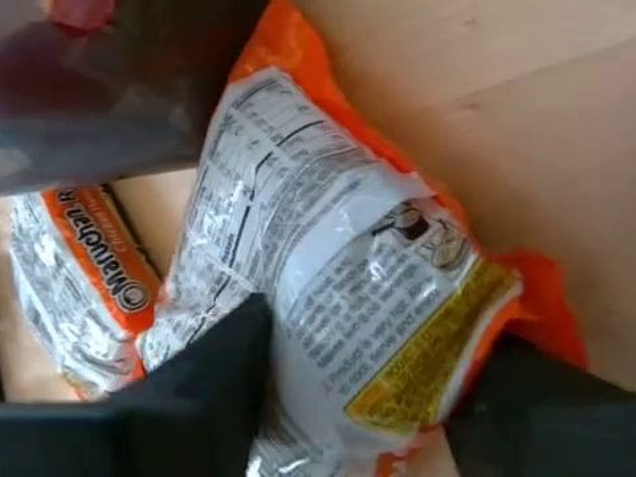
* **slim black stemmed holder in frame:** N
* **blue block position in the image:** Not in the image
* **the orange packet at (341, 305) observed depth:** 8.0 cm
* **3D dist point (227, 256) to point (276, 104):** 3.9 cm
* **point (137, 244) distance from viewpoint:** 20.8 cm
